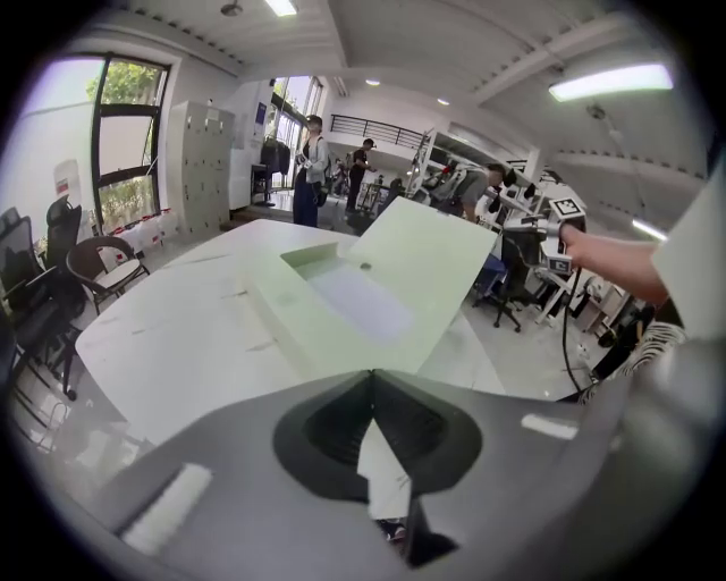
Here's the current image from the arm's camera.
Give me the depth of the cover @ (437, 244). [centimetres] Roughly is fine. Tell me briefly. The z-distance from the camera to the cover @ (437, 244) is 40 centimetres.
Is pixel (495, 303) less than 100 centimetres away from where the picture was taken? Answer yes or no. no
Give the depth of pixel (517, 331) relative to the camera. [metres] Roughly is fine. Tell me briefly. Pixel (517, 331) is at a depth of 1.73 metres.
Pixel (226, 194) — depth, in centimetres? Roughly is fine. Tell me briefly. Measured from the camera, pixel (226, 194) is 209 centimetres away.
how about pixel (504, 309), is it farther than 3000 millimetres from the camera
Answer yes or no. no
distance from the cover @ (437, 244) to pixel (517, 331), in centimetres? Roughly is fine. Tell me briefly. The cover @ (437, 244) and pixel (517, 331) are 228 centimetres apart.
